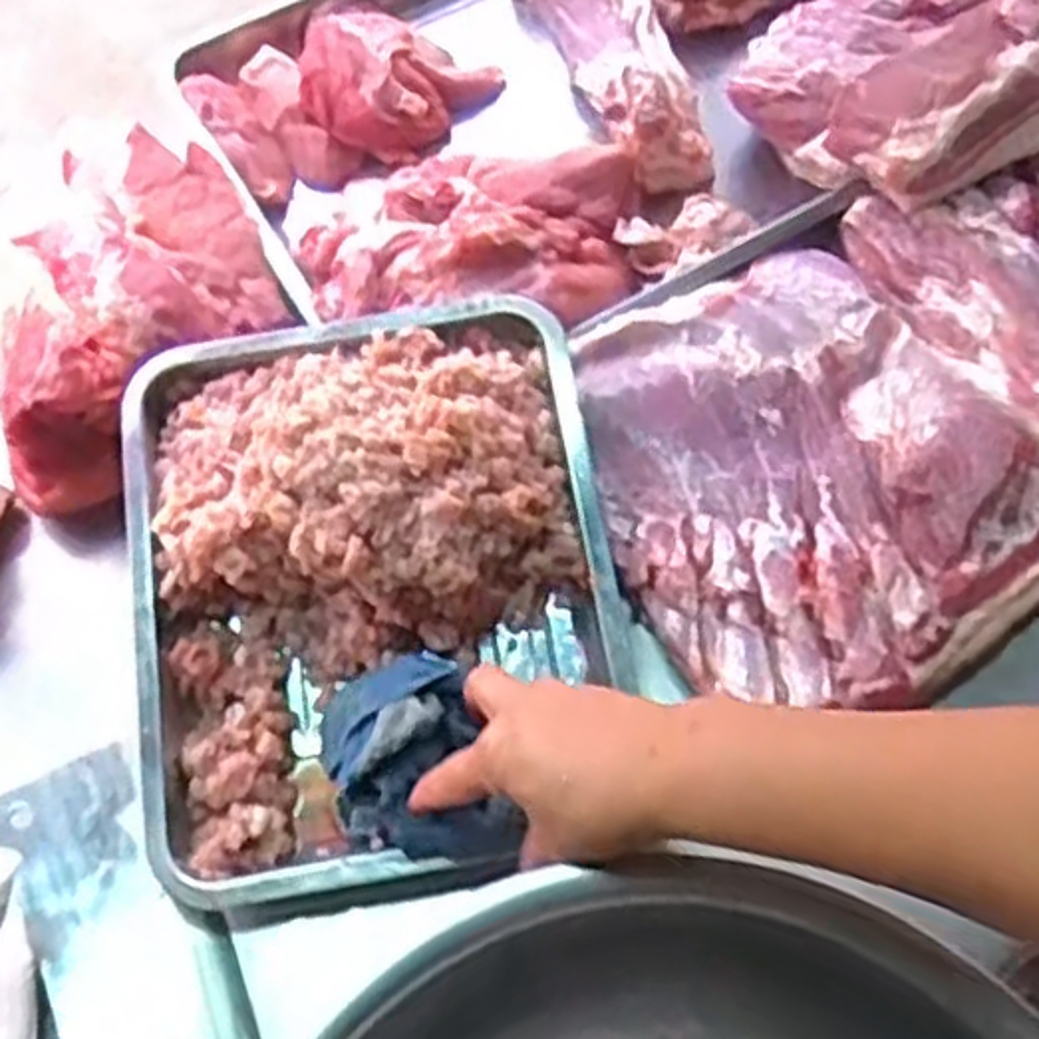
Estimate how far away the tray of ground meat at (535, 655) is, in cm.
66.3
